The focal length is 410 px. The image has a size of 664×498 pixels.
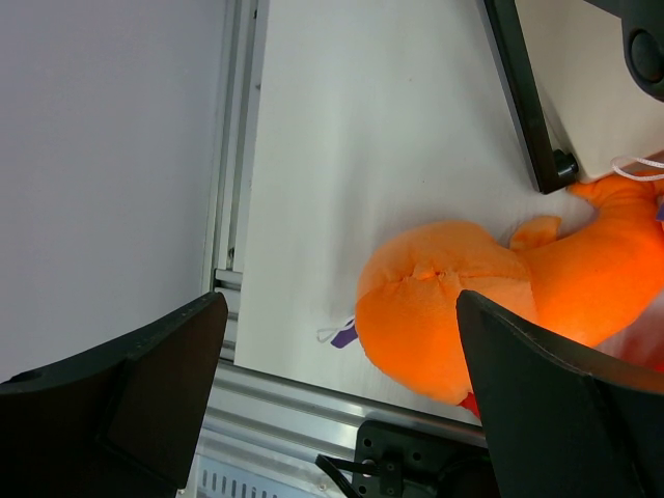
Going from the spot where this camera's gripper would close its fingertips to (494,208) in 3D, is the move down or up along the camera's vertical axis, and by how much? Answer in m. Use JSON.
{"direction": "up", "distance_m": 0.050}

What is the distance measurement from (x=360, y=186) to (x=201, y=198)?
0.612 ft

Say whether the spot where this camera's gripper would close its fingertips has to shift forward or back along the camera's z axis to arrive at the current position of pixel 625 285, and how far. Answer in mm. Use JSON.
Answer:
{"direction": "forward", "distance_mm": 74}

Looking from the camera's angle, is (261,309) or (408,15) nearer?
(408,15)

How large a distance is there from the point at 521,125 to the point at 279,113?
0.205 metres

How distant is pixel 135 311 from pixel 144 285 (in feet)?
0.082

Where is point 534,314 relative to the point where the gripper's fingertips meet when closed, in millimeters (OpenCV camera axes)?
(108, 17, 73)

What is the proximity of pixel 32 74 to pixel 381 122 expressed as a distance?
247mm

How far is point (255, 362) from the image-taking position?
37.5 cm

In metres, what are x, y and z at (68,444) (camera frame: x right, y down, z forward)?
(-0.044, 0.032, 0.066)

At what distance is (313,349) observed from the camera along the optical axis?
35.5 centimetres

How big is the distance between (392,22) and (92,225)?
0.956 feet

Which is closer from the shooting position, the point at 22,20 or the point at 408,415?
the point at 22,20

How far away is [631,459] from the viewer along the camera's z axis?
0.199 ft

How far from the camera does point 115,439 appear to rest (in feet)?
0.258

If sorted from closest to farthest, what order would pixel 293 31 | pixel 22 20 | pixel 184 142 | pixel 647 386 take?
pixel 647 386
pixel 22 20
pixel 293 31
pixel 184 142

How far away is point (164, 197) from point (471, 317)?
33.7 cm

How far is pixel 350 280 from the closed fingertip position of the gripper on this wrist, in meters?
0.194

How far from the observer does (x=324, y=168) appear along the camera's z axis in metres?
0.349

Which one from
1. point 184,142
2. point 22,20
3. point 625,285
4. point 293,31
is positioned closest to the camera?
point 625,285

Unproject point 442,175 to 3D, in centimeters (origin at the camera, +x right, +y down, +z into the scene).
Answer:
(8.2, -5.7, 31.4)

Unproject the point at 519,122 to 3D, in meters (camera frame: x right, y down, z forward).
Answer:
(0.117, -0.081, 0.258)

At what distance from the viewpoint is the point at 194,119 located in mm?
407

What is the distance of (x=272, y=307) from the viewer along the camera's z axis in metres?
0.369

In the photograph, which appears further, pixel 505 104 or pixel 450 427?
pixel 450 427

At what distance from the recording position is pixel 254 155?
1.226 feet

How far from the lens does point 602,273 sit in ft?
0.737
